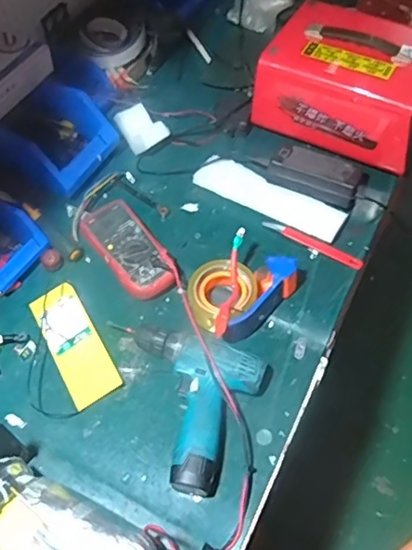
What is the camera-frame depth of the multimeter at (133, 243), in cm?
86.9
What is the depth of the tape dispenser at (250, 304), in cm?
80.4
